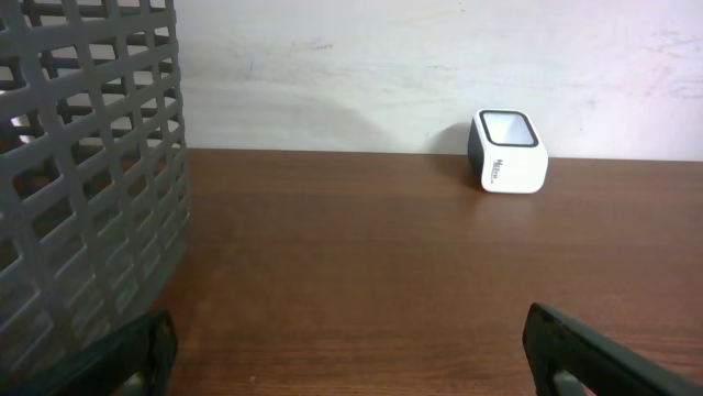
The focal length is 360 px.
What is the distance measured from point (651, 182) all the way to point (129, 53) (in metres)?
0.698

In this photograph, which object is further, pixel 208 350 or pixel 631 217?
pixel 631 217

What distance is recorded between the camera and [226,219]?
0.437 m

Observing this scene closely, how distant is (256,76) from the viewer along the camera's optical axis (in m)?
0.574

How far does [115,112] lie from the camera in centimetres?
21.8

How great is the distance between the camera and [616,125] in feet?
1.975

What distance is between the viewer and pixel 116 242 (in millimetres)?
236

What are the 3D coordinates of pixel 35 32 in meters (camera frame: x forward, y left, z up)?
(0.155, 0.140, 0.073)

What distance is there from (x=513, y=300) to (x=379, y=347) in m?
0.139

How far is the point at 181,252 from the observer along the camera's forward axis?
1.192 ft

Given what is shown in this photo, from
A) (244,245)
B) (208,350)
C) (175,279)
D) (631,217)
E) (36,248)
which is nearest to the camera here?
(36,248)

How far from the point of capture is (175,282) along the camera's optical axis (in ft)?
1.118

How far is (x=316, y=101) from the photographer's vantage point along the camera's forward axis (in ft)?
1.947

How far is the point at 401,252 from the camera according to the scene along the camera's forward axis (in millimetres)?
390

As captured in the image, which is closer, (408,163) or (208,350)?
(208,350)

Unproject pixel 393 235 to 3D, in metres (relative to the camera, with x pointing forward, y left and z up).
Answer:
(0.417, -0.047, -0.043)

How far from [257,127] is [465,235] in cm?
39.5

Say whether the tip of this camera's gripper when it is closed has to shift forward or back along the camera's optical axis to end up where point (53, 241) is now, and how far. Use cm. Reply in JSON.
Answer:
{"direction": "forward", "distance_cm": 8.3}

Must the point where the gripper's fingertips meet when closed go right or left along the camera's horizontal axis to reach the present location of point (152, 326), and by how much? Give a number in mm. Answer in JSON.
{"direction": "left", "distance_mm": 47}

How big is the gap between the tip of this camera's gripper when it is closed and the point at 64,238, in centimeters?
17.7

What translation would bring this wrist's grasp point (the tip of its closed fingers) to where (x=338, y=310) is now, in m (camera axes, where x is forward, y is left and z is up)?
(0.221, 0.012, -0.065)

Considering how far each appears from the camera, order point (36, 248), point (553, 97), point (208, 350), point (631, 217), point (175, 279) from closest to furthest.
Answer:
point (36, 248), point (208, 350), point (175, 279), point (631, 217), point (553, 97)

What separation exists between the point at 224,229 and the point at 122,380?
35.7 cm

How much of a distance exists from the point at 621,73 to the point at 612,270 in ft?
1.195

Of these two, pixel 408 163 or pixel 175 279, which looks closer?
pixel 175 279

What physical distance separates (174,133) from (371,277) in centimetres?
22.3

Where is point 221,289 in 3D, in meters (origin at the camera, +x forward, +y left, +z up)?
(0.334, 0.124, -0.085)
